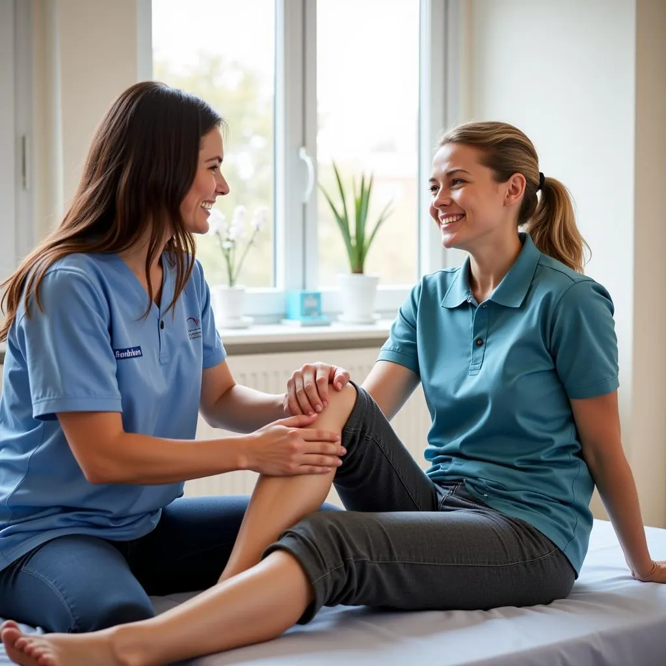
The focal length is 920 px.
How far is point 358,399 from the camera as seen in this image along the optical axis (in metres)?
1.65

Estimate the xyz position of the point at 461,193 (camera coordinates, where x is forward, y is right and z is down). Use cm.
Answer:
(181, 25, -27)

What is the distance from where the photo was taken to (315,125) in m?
3.28

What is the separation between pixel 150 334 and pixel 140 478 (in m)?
0.26

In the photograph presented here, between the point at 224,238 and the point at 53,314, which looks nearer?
the point at 53,314

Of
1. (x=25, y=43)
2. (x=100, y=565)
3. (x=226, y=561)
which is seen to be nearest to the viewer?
(x=100, y=565)

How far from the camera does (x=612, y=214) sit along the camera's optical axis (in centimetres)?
297

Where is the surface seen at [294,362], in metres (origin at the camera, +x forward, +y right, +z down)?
(2.99, -0.12, 0.10)

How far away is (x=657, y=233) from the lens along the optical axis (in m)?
2.96

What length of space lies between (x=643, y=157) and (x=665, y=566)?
1.60 m

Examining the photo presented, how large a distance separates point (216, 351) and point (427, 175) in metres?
1.86

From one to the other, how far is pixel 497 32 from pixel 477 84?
0.67 feet

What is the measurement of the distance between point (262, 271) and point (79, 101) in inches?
36.6

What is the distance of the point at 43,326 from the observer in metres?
1.44

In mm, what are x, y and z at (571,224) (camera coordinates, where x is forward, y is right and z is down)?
(1895, 489, -224)

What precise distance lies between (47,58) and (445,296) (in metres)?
1.52

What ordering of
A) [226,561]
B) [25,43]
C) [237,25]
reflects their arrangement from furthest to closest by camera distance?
[237,25] → [25,43] → [226,561]

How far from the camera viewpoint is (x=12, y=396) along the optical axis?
1539 mm

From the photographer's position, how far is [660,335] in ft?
9.87

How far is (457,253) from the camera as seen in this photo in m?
3.57

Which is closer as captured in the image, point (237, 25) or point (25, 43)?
point (25, 43)

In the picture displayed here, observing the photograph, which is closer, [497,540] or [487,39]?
[497,540]

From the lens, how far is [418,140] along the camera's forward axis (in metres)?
3.58
